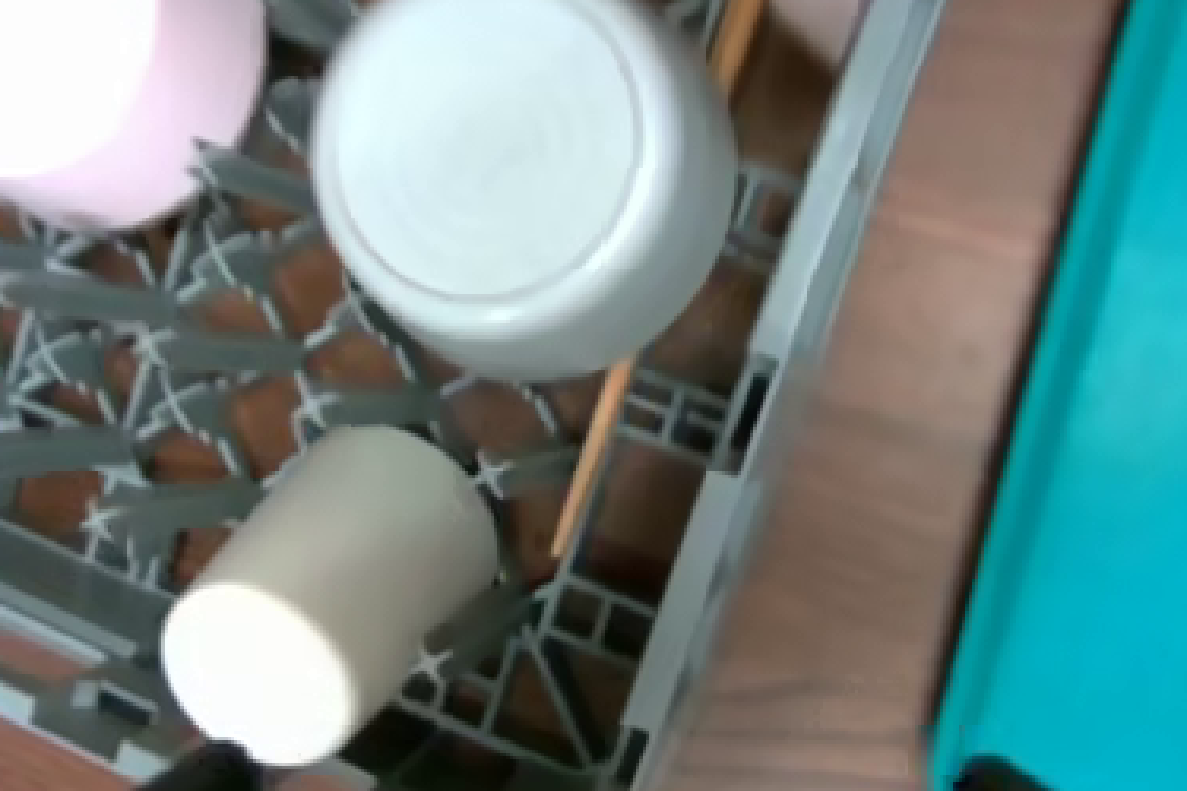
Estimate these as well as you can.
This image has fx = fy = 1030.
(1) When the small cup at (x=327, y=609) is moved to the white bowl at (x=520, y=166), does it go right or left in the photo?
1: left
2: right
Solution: 2
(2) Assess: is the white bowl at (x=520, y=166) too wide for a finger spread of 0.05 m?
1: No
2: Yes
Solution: 2
